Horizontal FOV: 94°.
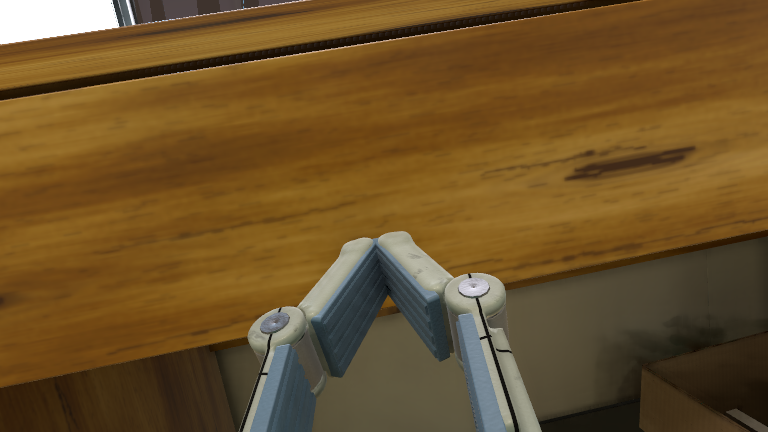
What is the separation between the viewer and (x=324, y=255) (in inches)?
6.73

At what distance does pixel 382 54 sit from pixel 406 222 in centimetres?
7.7

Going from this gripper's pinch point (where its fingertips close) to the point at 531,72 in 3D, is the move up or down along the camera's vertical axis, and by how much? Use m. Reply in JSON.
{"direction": "up", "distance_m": 0.088}

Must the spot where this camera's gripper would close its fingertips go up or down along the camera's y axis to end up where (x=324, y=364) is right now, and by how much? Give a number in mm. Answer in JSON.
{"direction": "down", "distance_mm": 21}

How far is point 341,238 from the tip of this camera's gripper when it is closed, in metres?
0.05

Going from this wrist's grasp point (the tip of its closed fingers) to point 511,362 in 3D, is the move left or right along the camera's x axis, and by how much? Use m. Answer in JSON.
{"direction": "right", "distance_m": 0.028}

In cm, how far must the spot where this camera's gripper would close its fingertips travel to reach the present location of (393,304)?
5.7

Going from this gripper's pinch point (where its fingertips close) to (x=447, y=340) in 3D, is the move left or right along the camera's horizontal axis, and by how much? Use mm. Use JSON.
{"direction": "right", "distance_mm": 18}

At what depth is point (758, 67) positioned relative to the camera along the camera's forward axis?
0.18 m

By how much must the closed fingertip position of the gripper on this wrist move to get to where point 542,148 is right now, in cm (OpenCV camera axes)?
(7.7, -5.3, 4.9)

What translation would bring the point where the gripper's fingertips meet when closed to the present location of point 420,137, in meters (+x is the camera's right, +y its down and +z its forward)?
(0.018, -0.057, 0.042)

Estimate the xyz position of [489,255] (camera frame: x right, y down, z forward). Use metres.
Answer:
(0.052, 0.020, 0.179)

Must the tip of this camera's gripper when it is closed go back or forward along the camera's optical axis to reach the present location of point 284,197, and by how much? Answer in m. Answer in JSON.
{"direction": "forward", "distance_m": 0.040}

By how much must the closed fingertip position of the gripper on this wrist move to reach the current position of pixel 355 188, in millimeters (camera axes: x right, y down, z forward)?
(-13, -33, 43)

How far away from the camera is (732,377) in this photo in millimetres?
656

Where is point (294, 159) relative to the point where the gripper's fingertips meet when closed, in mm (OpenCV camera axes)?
(-40, -46, 38)

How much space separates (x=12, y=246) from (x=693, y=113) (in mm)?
324

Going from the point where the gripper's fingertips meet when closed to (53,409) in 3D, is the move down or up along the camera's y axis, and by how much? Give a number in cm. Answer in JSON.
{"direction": "down", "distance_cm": 16.2}

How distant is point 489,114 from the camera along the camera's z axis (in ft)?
0.56

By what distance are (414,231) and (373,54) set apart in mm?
83
